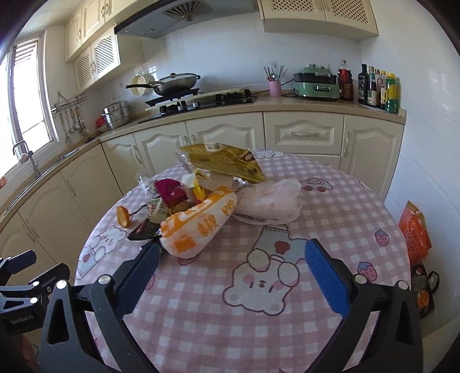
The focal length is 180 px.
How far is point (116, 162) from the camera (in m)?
1.16
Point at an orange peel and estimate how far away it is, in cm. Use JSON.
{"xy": [124, 217], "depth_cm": 28.2}
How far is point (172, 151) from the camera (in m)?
1.01
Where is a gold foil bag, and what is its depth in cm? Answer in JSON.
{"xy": [227, 163], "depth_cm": 27.3}
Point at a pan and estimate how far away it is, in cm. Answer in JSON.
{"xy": [175, 83], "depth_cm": 96.7}
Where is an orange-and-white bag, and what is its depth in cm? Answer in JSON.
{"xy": [198, 227], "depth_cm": 20.2}
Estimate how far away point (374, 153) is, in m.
0.72
